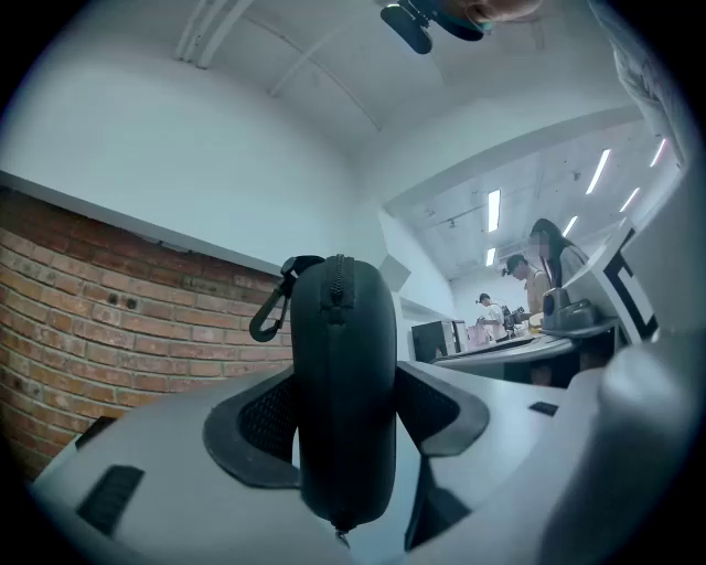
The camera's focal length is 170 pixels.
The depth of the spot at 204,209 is 46.5 cm.
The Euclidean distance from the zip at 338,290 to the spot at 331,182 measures 143.0 cm.
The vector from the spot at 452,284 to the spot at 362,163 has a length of 413.8 cm.
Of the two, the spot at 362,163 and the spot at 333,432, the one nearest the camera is the spot at 333,432.
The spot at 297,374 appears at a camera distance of 9.1 cm.
